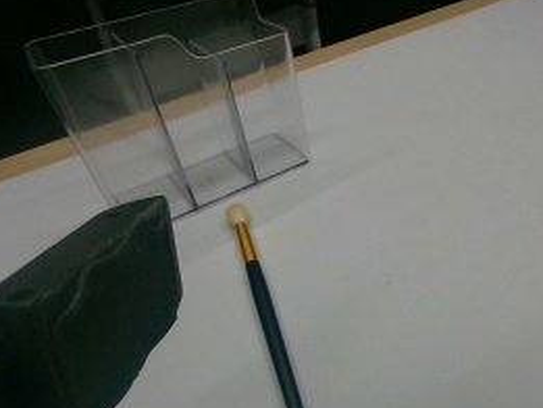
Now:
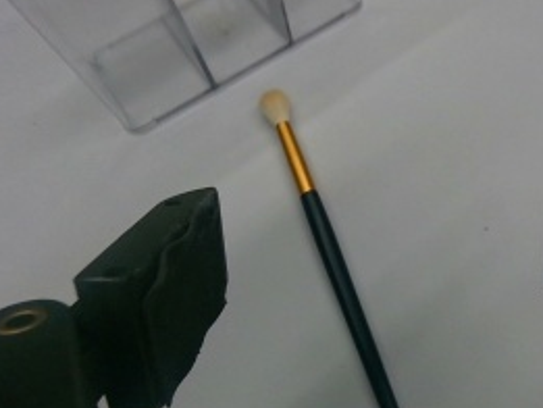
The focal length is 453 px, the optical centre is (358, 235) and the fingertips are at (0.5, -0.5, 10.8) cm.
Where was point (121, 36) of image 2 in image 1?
[138, 185]
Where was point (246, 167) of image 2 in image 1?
[209, 255]
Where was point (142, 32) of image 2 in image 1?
[154, 182]
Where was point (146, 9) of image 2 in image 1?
[161, 170]
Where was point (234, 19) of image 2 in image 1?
[218, 172]
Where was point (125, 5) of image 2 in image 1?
[149, 168]
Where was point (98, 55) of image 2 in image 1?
[120, 195]
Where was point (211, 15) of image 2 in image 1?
[203, 170]
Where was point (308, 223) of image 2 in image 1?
[249, 284]
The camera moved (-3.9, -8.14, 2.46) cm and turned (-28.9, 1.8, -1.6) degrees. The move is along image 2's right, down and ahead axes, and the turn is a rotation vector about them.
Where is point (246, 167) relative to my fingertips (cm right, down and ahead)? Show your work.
Match in image 1: (209, 255)
Lens distortion: small
Without the rotation = (209, 255) rotated by (28.9, -1.8, 1.6) degrees = (177, 4)
Parallax in y = 4 - 167 = -163 px
Pixels from centre = 4 - 235 = -231 px
Depth = (focal length * move down - pixels from centre * move ahead) / parallax = (453 * (-8.14) - (-231) * 2.46) / (-163) = (-3687.42 - (-568.26)) / (-163) = -3119.16 / (-163) = 19.1 cm
Right of the camera = (x - centre x) * depth / focal length = (246 - 358) * 19.1 / 453 = -4.7 cm
Down from the camera = (y - centre y) * depth / focal length = (167 - 235) * 19.1 / 453 = -2.9 cm
From the fingertips = (right, down, depth) - fingertips = (-4.7, -2.9, 19.1) - (0.5, -0.5, 10.8) = (-5.2, -2.4, 8.3) cm
Between the fingers? no
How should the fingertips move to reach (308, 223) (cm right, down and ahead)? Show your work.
Match in image 1: (249, 284)
Lens distortion: small
Without the rotation = (249, 284) rotated by (28.9, -1.8, 1.6) degrees = (226, 41)
Parallax in y = 41 - 223 = -182 px
Pixels from centre = 41 - 235 = -194 px
Depth = (focal length * move down - pixels from centre * move ahead) / parallax = (453 * (-8.14) - (-194) * 2.46) / (-182) = (-3687.42 - (-477.24)) / (-182) = -3210.18 / (-182) = 17.6 cm
Right of the camera = (x - centre x) * depth / focal length = (308 - 358) * 17.6 / 453 = -1.9 cm
Down from the camera = (y - centre y) * depth / focal length = (223 - 235) * 17.6 / 453 = -0.5 cm
From the fingertips = (right, down, depth) - fingertips = (-1.9, -0.5, 17.6) - (0.5, -0.5, 10.8) = (-2.4, 0.0, 6.8) cm
Between the fingers? no
